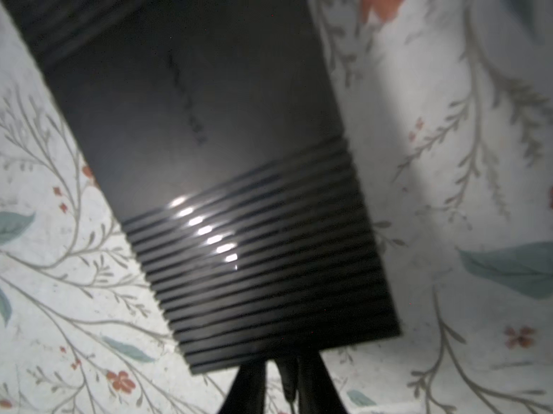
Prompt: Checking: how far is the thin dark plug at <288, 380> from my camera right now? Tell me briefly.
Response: Its depth is about 8.2 centimetres.

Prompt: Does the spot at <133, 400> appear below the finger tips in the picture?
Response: Yes.

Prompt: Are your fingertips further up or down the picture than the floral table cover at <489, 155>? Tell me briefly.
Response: The fingertips are further down in the picture.

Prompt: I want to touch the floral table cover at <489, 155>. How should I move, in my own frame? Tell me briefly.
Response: The fingertips need to go 6.3 centimetres right, 6.8 centimetres up and 0.9 centimetres forward.

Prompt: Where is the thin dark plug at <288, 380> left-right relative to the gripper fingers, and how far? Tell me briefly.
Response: It's 0.3 centimetres right.

